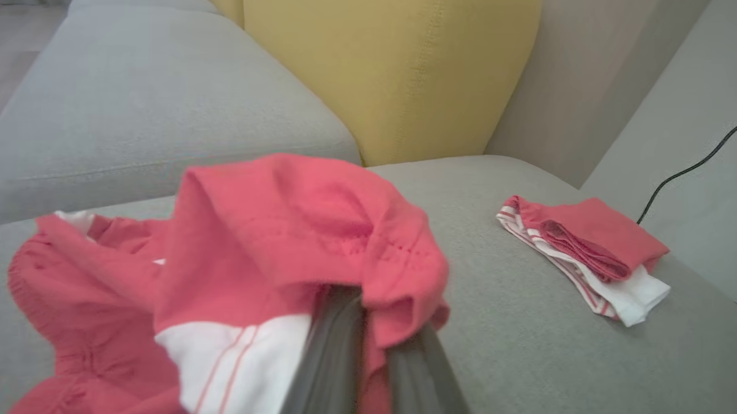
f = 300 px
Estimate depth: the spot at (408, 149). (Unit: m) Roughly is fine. I'd say 0.60 m.
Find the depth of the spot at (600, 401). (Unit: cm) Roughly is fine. Roughly 21 cm from the viewpoint.
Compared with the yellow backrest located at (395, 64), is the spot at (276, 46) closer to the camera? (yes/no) No.
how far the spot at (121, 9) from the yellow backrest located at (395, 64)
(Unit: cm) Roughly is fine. Best guess: 101 cm.
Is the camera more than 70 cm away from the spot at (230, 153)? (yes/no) No.
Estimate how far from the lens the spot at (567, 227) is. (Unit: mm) 315 mm, roughly.
